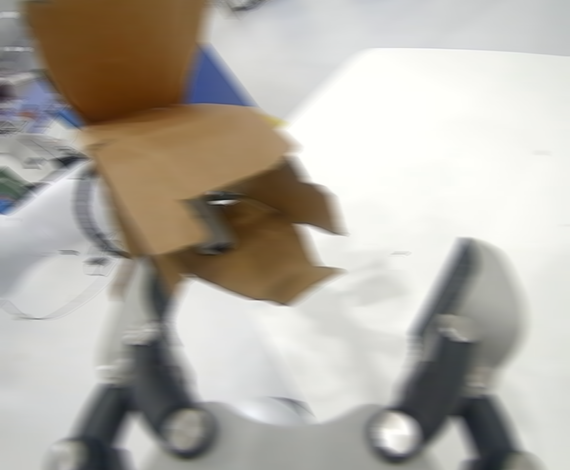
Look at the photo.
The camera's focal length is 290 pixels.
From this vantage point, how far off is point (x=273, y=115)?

Depth: 96.5 in.

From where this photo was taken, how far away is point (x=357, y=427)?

Roughly 2.2 in.

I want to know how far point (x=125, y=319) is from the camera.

About 3.4 in.

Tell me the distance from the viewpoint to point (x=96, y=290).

It's roughly 93.1 in from the lens.

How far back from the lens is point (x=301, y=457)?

The camera is 2.1 in from point (x=301, y=457).

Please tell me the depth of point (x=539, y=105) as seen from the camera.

Estimated at 14.5 in.

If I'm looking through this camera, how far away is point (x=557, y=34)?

50.9 in, roughly.

